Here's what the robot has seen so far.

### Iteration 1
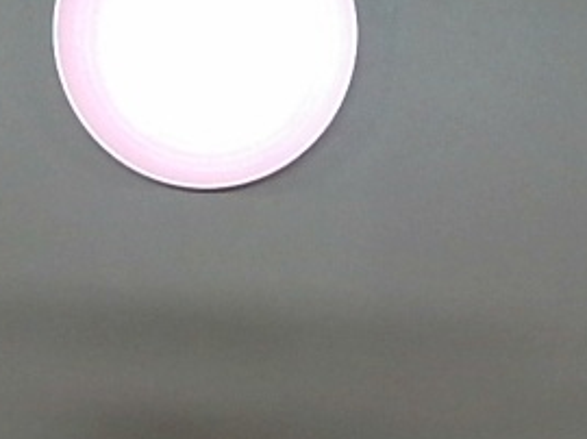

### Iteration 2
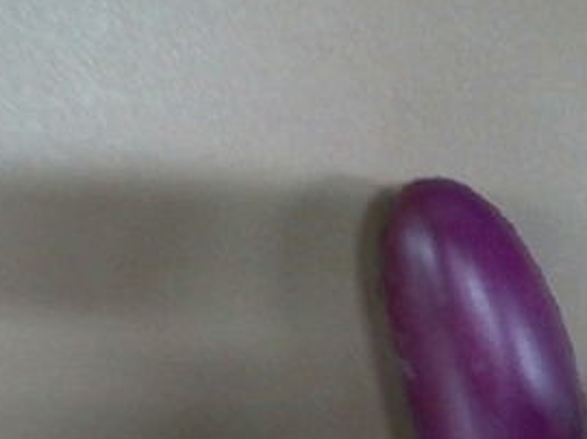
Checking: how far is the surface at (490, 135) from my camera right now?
Maybe 21.5cm.
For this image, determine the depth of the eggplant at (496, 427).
Looks like 18.1cm.
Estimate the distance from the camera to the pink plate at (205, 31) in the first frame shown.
57.0cm.

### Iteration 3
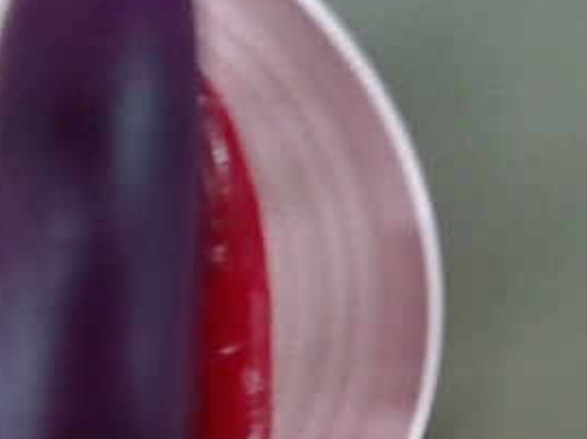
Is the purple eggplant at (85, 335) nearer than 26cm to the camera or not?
yes
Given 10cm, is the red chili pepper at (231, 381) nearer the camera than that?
no
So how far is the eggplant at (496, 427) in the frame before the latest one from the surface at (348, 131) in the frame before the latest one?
approx 7.7cm
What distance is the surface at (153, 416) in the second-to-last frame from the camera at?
Looks like 20.1cm.
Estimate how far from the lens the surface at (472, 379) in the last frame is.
Roughly 22.0cm.
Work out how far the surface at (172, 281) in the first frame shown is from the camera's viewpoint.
It's roughly 58.8cm from the lens.
